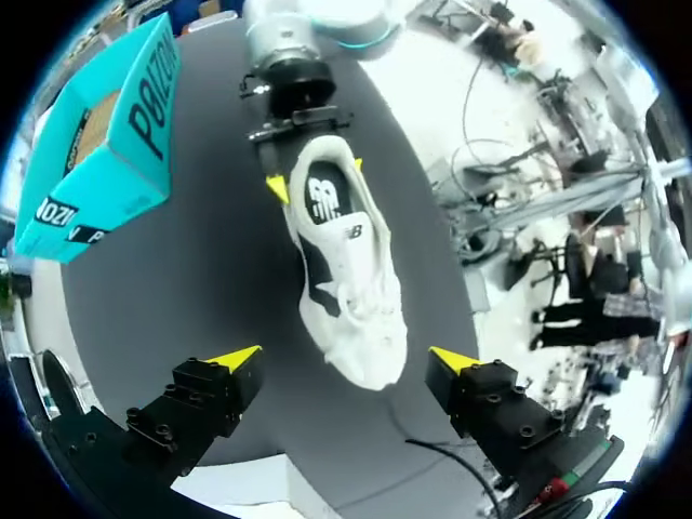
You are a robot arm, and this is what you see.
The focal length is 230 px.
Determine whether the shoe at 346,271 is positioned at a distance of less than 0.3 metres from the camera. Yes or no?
yes
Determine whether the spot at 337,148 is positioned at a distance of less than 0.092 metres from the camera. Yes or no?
no
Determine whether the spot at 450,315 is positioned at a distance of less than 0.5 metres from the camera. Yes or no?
yes
